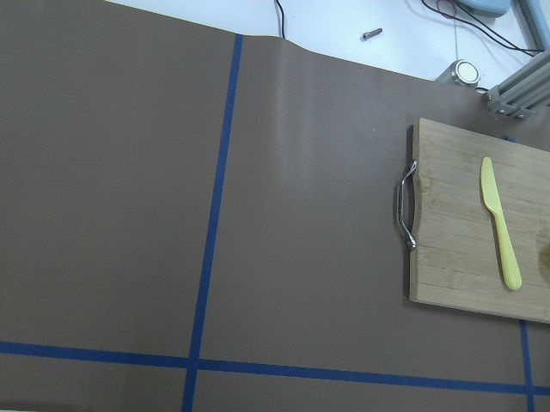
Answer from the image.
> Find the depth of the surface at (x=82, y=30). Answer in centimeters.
Around 46.7 centimeters.
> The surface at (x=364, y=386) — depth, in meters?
Roughly 0.433 meters from the viewpoint.
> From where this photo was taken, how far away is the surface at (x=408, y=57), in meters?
0.711 meters.
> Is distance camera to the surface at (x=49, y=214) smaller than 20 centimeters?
no
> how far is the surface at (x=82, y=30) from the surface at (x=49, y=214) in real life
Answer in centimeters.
Looks like 22.4 centimeters.
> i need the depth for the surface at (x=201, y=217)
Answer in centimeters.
44.1 centimeters from the camera.
